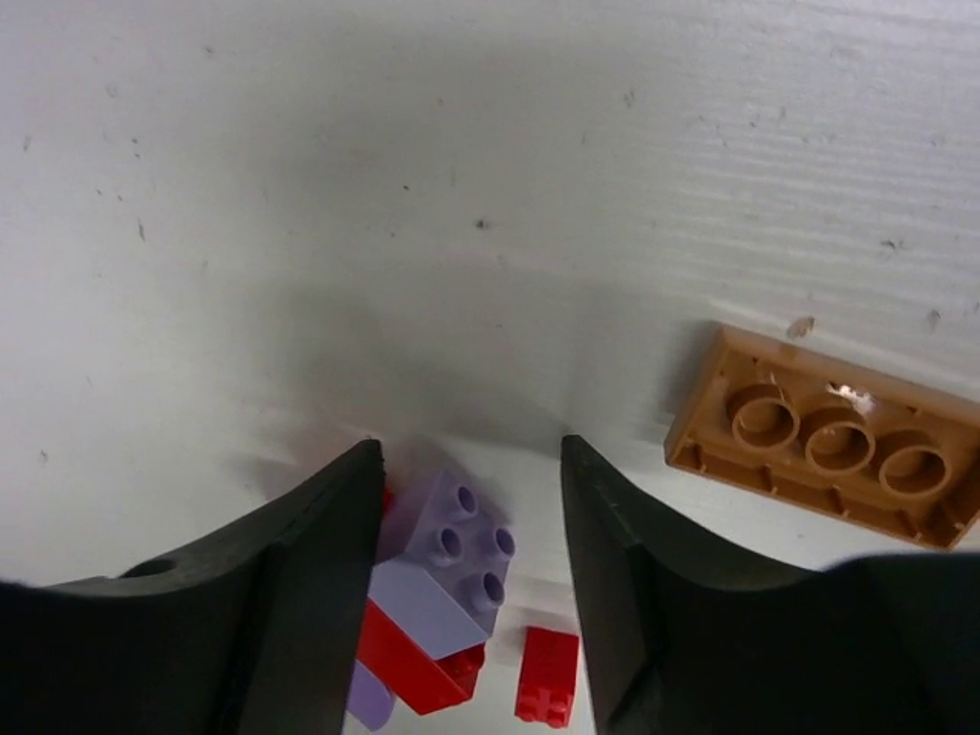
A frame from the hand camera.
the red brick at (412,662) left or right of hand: left
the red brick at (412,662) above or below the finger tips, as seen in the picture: below
